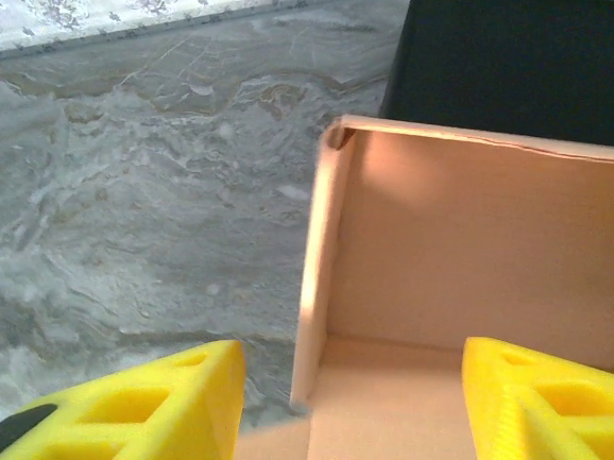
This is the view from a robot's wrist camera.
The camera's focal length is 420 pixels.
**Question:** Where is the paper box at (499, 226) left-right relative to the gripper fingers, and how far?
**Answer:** right: 62 mm

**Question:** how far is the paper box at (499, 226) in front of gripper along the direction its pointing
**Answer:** 84 mm

